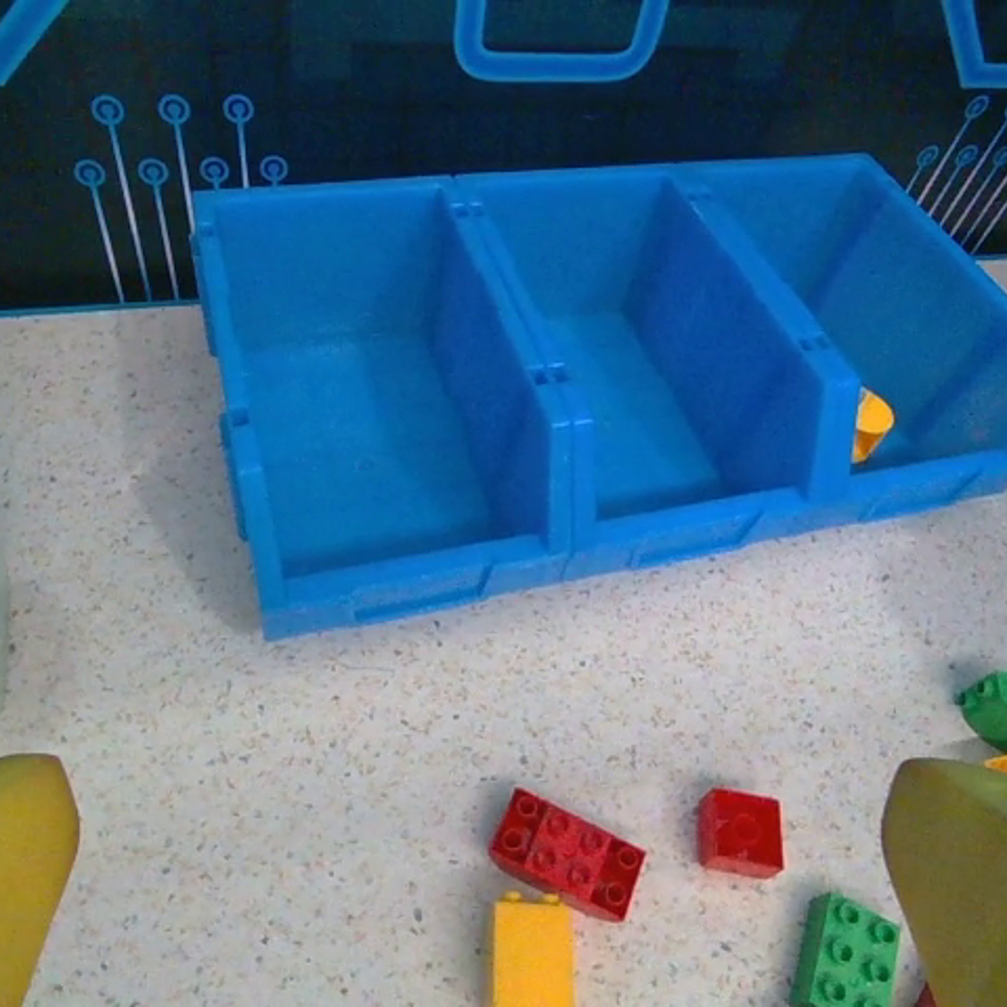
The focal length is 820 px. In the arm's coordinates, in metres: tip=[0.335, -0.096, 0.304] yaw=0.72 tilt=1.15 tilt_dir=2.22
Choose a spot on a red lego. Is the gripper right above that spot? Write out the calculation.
Red lego: at (544, 848)
Where the gripper would land: below the picture
Offset right in the picture ≈ 0.070 m
Offset up in the picture ≈ 0.071 m
Picture right, in the arm's axes = (cos(yaw), sin(yaw)) = (cos(0.72), sin(0.72)) = (0.752, 0.659)
Picture up, in the arm's axes = (-sin(yaw), cos(yaw)) = (-0.659, 0.752)
Move = offset right · picture right + offset up · picture up = 0.070 · (0.752, 0.659) + 0.071 · (-0.659, 0.752) = (0.006, 0.100) m
Goal = tip + move = (0.335, -0.096) + (0.006, 0.100) = (0.341, 0.004) m
Distance to move = √(0.006² + 0.100²) = 0.100 m
Lined up (within 0.02 m)? 0.100 ≥ 0.02, so no
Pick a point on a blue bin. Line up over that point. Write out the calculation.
Blue bin: at (502, 382)
Where the gripper would land: below the picture
Offset right in the picture ≈ 0.042 m
Offset up in the picture ≈ 0.277 m
Picture right, in the arm's axes = (cos(yaw), sin(yaw)) = (cos(0.72), sin(0.72)) = (0.752, 0.659)
Picture up, in the arm's axes = (-sin(yaw), cos(yaw)) = (-0.659, 0.752)
Move = offset right · picture right + offset up · picture up = 0.042 · (0.752, 0.659) + 0.277 · (-0.659, 0.752) = (-0.151, 0.236) m
Goal = tip + move = (0.335, -0.096) + (-0.151, 0.236) = (0.184, 0.140) m
Distance to move = √((-0.151)² + 0.236²) = 0.280 m
Lined up before moving (within 0.02 m)? 0.280 ≥ 0.02, so no
